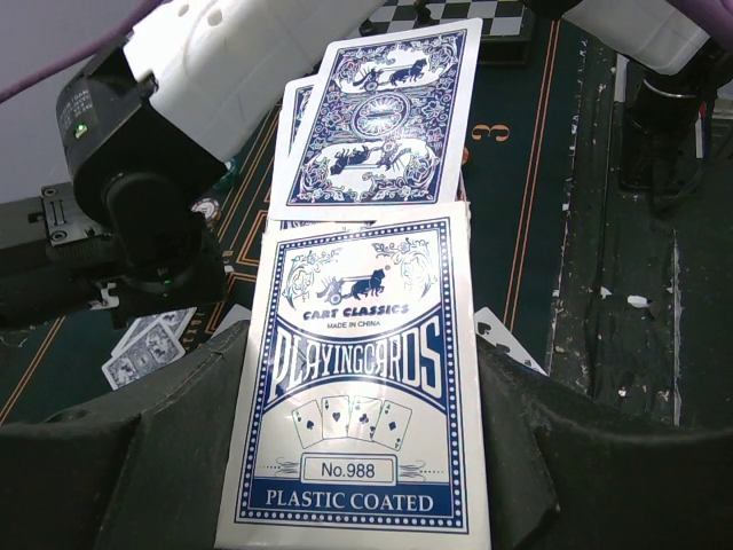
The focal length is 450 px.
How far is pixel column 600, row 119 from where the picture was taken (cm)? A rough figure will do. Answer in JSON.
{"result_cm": 53}

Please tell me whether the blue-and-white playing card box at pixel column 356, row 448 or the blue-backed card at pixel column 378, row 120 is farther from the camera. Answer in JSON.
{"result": "blue-backed card"}

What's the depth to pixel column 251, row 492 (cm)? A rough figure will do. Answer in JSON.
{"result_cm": 11}

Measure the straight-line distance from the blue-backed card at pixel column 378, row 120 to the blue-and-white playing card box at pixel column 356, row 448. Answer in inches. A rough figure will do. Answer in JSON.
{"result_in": 4}

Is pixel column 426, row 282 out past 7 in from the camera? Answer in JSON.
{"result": false}

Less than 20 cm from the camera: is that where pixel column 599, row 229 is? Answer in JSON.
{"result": false}

